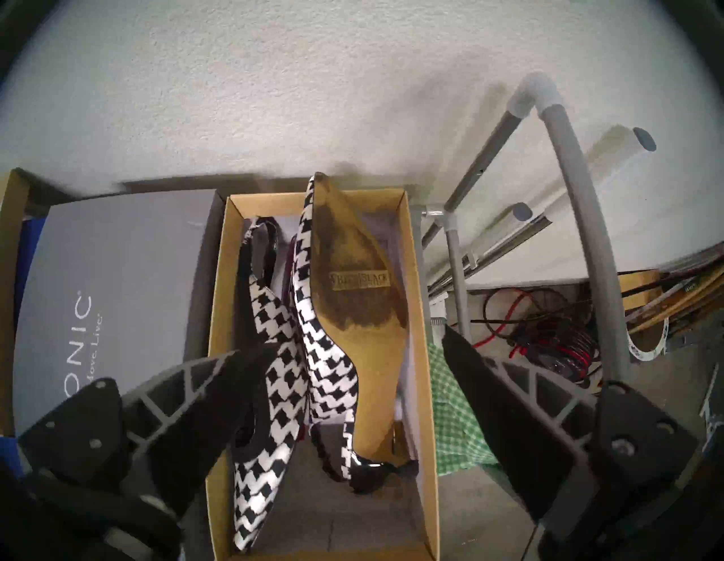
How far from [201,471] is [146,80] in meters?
0.241

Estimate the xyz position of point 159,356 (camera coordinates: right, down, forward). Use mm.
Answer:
(-123, 50, 157)

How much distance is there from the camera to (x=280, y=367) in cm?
19.0

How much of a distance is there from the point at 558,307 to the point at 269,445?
1457mm

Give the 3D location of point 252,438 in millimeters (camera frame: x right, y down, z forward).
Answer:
(-68, 105, 165)

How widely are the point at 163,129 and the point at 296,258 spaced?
0.175 meters

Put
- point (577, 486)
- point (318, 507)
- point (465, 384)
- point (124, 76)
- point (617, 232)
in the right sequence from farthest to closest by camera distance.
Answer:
point (617, 232) → point (318, 507) → point (124, 76) → point (465, 384) → point (577, 486)

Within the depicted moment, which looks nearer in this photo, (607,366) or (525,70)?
(607,366)

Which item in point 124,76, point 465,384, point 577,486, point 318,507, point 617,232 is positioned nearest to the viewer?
point 577,486

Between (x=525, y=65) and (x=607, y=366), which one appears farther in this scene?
(x=525, y=65)

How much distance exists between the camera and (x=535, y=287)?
122.2 centimetres

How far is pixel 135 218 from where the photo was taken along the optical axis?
0.187 m

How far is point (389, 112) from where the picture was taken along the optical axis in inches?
8.50

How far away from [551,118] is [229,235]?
8.92 inches

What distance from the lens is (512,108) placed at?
0.517 ft

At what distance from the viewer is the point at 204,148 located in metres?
0.241

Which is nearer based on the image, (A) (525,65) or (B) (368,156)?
(A) (525,65)

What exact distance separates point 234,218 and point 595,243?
0.239 metres

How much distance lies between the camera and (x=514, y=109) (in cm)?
15.7

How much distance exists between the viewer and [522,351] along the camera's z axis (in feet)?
3.603

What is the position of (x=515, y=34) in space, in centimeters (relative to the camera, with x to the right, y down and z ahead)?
(10.2, -15.6, 14.3)

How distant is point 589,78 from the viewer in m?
0.165

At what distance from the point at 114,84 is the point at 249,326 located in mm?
208
